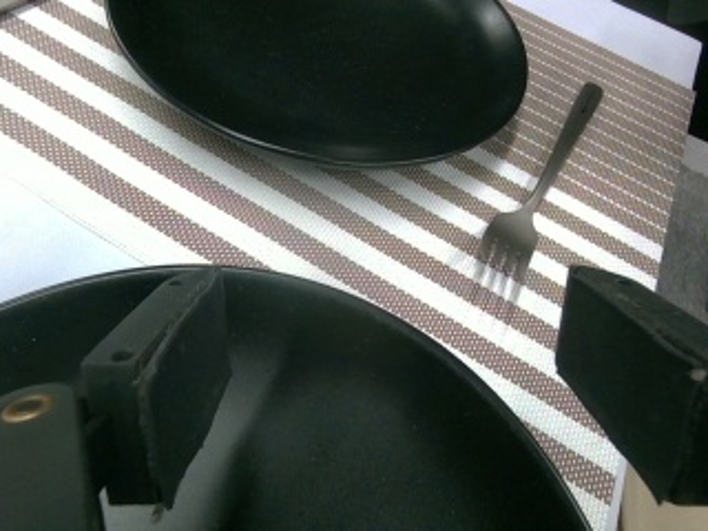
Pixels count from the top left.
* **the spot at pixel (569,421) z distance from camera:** 7.2 inches
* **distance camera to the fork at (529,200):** 9.4 inches
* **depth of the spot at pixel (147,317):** 3.0 inches
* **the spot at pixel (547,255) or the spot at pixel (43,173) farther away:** The spot at pixel (547,255)
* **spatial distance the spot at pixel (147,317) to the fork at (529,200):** 8.1 inches
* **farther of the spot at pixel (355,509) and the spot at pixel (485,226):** The spot at pixel (485,226)
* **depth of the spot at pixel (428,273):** 8.1 inches
